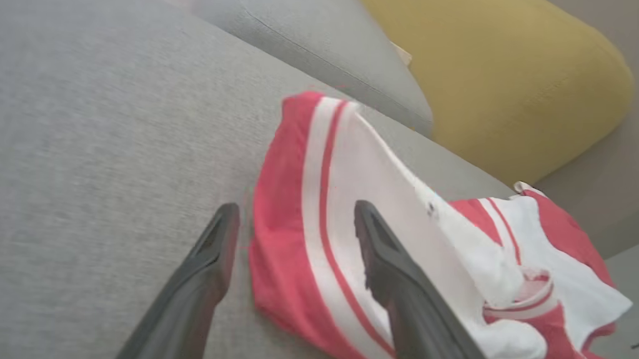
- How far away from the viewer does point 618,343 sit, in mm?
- Looks like 409 millimetres.
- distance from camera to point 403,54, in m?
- Around 1.000 metres.
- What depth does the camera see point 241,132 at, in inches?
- Point 241,132 sits about 7.8 inches away.
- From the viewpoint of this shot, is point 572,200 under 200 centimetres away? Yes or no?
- Yes.
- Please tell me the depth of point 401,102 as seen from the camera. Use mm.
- Its depth is about 678 millimetres.
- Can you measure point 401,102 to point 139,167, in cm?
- They're about 62.1 centimetres apart.
